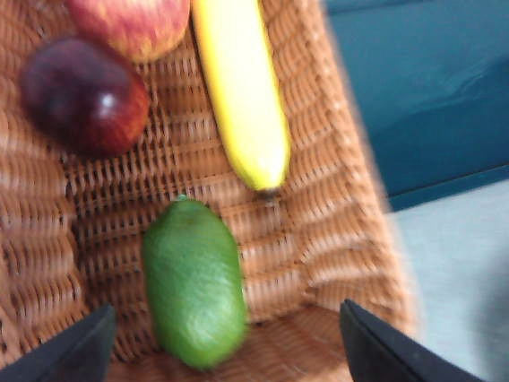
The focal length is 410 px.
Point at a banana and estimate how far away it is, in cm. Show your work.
Pixel: (231, 35)
Edges: (211, 100), (277, 85)
Size in pixels = √((277 − 211)² + (100 − 85)²) = 68 px
Actual size ≈ 3.9 cm
Depth = focal length × actual size ÷ size in pixels = 410 × 3.9 ÷ 68 = 23.5 cm
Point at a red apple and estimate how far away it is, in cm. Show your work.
Pixel: (83, 94)
Edges: (59, 139), (112, 52)
Size in pixels = √((112 − 59)² + (139 − 52)²) = 102 px
Actual size ≈ 5.1 cm
Depth = focal length × actual size ÷ size in pixels = 410 × 5.1 ÷ 102 = 20.5 cm
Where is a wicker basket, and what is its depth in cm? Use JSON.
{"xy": [57, 220], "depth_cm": 22.4}
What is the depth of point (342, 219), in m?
0.225
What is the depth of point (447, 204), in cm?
28.5
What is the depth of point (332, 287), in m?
0.240
